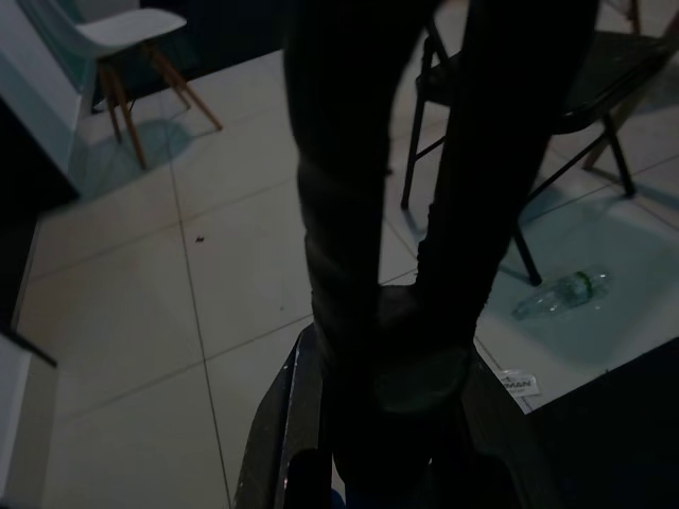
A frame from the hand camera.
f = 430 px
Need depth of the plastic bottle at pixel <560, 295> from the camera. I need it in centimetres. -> Around 88.2 centimetres
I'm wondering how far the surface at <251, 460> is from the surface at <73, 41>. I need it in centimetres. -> Around 152.9 centimetres
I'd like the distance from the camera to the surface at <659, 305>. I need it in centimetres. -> Around 83.4 centimetres
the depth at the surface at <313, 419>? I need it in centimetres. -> Around 6.8 centimetres
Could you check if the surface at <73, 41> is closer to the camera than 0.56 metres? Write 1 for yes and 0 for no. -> 0
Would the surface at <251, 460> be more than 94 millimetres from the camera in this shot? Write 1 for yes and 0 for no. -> 0
